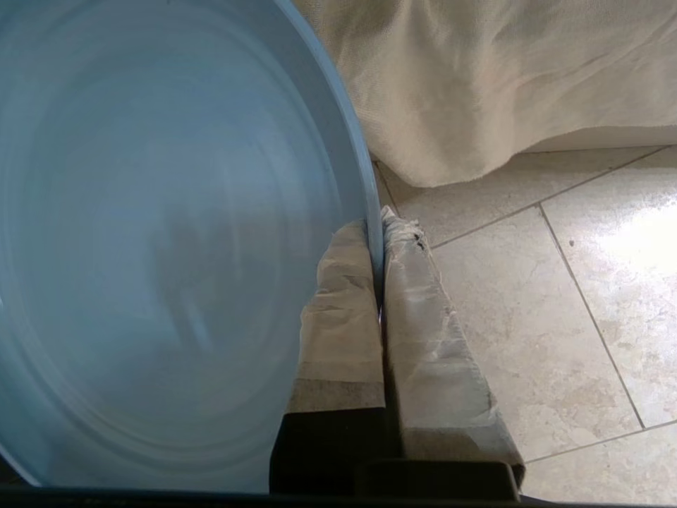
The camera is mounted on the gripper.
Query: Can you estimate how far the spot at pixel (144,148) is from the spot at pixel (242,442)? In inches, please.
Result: approximately 4.5 inches
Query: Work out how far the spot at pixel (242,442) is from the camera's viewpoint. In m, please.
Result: approximately 0.167 metres
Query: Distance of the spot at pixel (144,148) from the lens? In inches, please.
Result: approximately 6.6 inches
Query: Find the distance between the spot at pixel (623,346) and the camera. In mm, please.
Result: approximately 598 millimetres
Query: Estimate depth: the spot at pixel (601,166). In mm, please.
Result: approximately 595 millimetres
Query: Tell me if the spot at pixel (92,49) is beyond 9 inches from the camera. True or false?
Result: false
